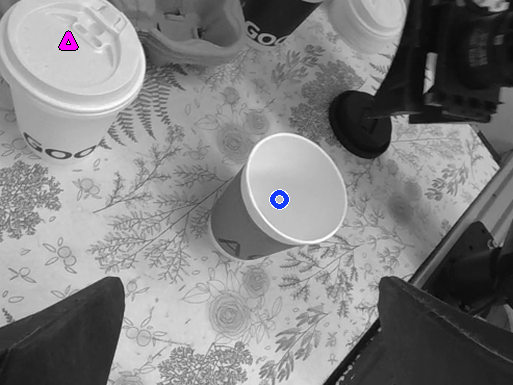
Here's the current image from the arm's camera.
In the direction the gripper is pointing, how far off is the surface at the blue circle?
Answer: 17.7 cm
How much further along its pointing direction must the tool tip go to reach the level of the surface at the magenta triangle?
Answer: 18.5 cm
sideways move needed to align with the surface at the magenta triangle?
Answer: left: 11.8 cm
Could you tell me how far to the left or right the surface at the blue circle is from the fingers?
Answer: right: 1.9 cm
